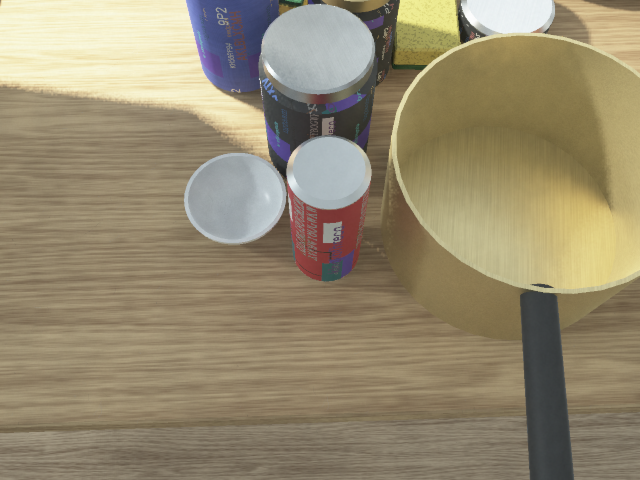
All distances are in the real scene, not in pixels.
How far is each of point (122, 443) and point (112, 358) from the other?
913 millimetres

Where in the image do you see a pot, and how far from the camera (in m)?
(518, 203), 0.538 m

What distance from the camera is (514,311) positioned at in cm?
43.0

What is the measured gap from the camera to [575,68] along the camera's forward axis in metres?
0.485

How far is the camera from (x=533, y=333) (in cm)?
37.6

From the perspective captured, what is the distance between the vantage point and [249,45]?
1.730ft

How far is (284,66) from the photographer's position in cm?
43.6

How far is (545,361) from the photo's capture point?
14.30 inches

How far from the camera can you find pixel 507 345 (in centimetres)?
49.3

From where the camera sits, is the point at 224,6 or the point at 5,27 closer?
the point at 224,6

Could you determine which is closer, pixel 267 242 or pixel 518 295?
pixel 518 295

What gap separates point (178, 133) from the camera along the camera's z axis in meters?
0.568

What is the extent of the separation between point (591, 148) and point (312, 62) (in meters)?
0.250

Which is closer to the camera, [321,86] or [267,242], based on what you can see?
[321,86]

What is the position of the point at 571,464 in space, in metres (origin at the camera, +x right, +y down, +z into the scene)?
(0.130, 0.116, 0.335)

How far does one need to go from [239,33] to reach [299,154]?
0.162 m

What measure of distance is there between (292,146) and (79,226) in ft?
0.624

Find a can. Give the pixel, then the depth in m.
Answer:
(327, 205), 0.393 m

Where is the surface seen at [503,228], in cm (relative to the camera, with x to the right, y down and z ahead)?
(14.9, -0.9, 52.8)
